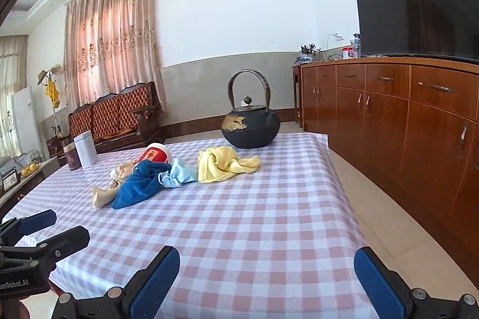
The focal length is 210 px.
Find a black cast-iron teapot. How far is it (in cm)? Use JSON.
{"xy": [247, 127], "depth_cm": 44.7}
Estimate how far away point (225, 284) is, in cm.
17.5
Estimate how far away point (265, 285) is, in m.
0.171
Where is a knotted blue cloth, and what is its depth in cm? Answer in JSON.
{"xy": [142, 185], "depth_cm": 31.1}
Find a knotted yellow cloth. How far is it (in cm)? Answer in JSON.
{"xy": [219, 163], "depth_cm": 34.8}
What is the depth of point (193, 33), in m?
1.992
